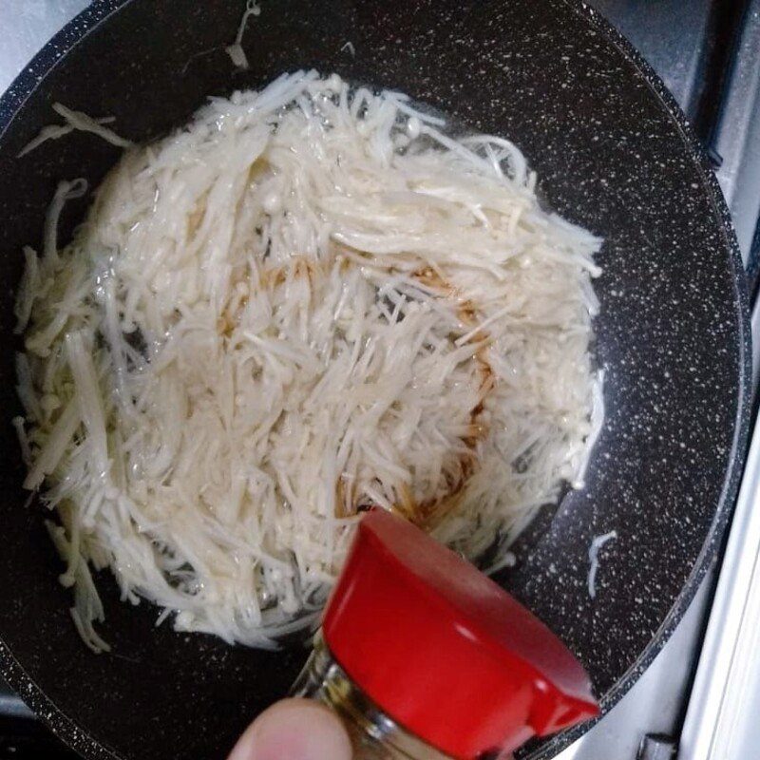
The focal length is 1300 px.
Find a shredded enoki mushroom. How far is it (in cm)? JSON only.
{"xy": [299, 353], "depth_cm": 42.0}
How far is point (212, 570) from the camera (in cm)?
41.9
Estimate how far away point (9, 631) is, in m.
0.376
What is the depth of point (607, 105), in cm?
41.9
